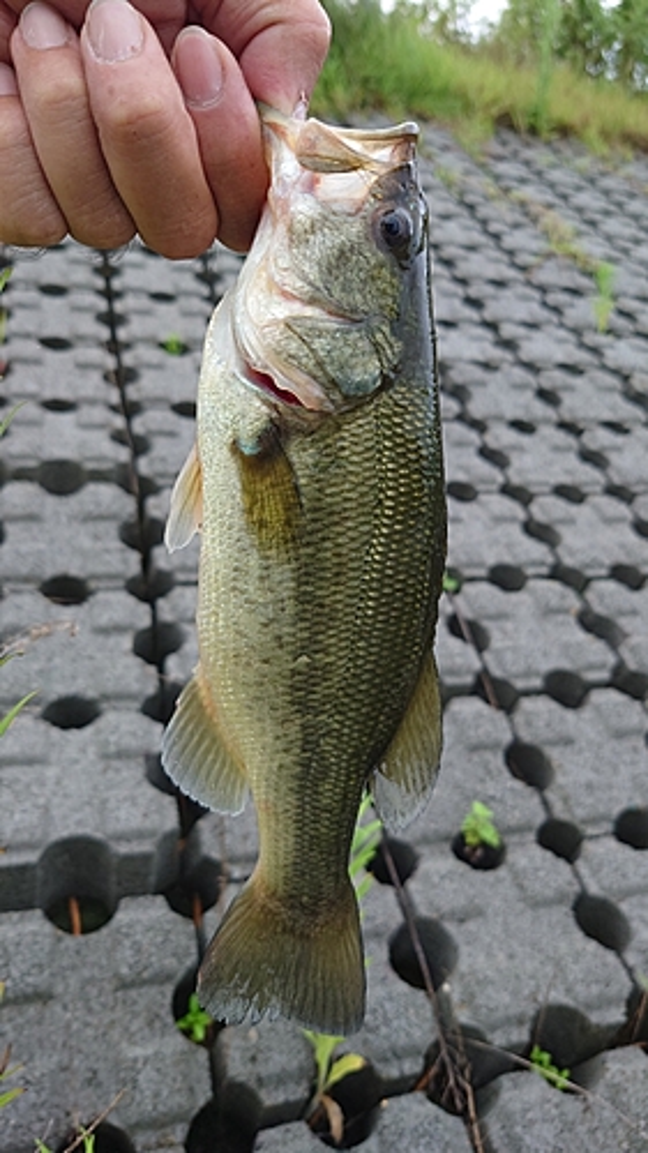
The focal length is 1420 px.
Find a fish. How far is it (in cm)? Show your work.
Location: (314, 559)
Edge pixels: (287, 1015), (342, 130)
Apparent size = √((342 − 287)² + (1015 − 130)²) = 887 px
Real size ≈ 24.5 cm
Depth = focal length × real size ÷ apparent size = 1420 × 24.5 ÷ 887 = 39.2 cm
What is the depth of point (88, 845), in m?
0.495
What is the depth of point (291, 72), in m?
0.402
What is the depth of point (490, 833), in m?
0.538
